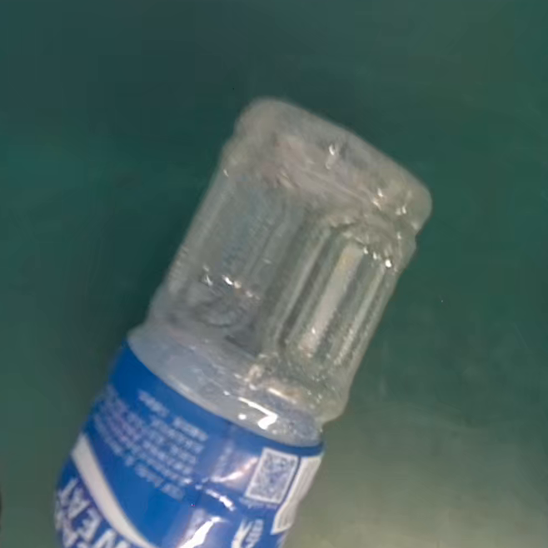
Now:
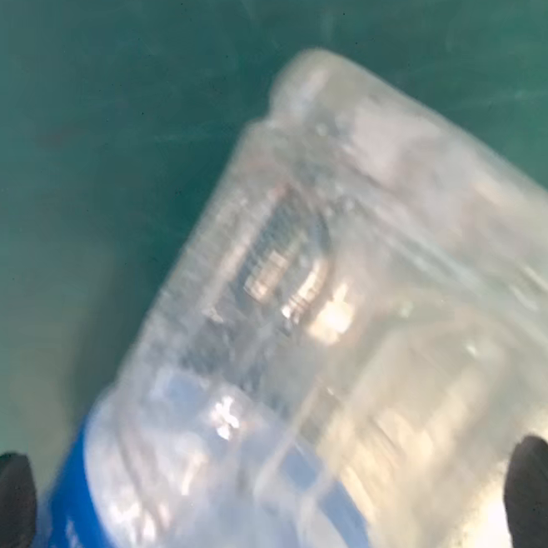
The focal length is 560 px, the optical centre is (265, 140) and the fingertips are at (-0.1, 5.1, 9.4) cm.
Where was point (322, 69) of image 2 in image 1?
[274, 108]
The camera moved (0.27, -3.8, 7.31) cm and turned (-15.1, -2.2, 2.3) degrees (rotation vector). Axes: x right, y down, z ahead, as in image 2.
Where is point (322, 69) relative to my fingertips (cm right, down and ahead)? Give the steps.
In image 1: (274, 108)
Lens distortion: small, but non-square pixels can throw off triangulation
Depth by eye ~ 12.5 cm
Right of the camera = (x - centre x) * depth / focal length = (322 - 265) * 12.5 / 560 = 1.3 cm
Down from the camera = (y - centre y) * depth / focal length = (69 - 140) * 12.5 / 560 = -1.6 cm
Offset = (right, down, depth) - fingertips = (1.3, -1.6, 12.5) - (-0.1, 5.1, 9.4) = (1.4, -6.7, 3.1) cm
Between the fingers? no
